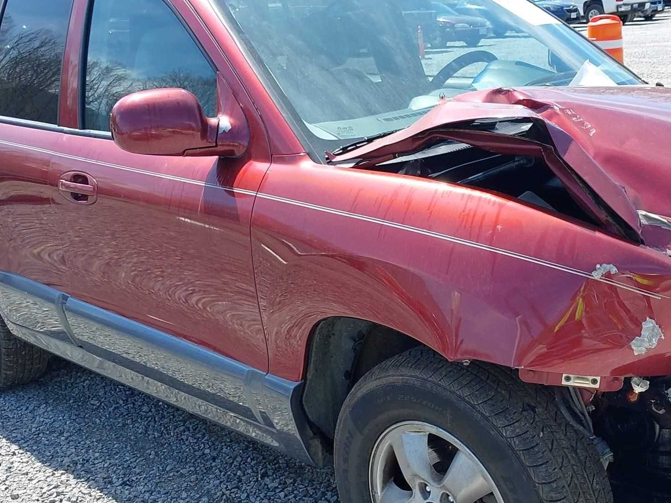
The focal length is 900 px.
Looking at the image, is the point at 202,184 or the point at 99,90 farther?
the point at 99,90

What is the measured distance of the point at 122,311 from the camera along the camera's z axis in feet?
11.5

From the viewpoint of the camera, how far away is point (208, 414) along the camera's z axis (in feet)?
10.7

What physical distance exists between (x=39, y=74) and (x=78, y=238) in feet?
2.53

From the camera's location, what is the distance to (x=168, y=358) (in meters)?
3.32

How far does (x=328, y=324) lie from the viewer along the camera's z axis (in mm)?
2713

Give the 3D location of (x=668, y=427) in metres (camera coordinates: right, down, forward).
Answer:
(0.90, 0.48, 2.36)

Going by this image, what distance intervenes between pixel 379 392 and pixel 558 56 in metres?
1.77

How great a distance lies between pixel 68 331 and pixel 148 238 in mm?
878

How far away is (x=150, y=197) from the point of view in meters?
3.17

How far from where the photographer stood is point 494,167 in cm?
252

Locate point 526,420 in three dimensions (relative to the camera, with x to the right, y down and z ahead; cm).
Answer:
(48, 42, 221)

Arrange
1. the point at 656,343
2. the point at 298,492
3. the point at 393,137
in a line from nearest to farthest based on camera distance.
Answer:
1. the point at 656,343
2. the point at 393,137
3. the point at 298,492

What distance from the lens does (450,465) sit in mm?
2445

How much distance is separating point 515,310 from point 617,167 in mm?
470

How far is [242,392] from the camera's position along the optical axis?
118 inches

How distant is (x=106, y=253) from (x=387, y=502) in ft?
4.92

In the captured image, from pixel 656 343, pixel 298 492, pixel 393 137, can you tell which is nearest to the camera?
pixel 656 343

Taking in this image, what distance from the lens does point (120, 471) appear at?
3.85 m

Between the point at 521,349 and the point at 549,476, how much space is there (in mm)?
340

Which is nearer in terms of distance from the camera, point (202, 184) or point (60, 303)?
point (202, 184)

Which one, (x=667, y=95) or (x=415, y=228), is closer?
(x=415, y=228)

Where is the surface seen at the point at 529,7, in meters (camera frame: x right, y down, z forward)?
(0.85, -1.07, 3.93)
